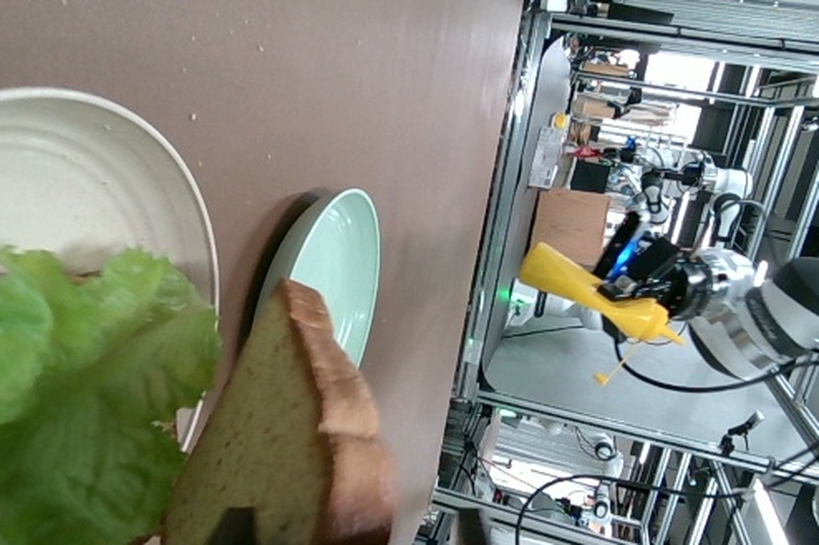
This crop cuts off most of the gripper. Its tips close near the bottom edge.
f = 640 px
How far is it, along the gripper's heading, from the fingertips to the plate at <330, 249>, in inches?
About 13.1 in
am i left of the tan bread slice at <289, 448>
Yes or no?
No
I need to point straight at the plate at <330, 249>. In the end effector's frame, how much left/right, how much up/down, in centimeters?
Left 4.1 cm; up 7.0 cm
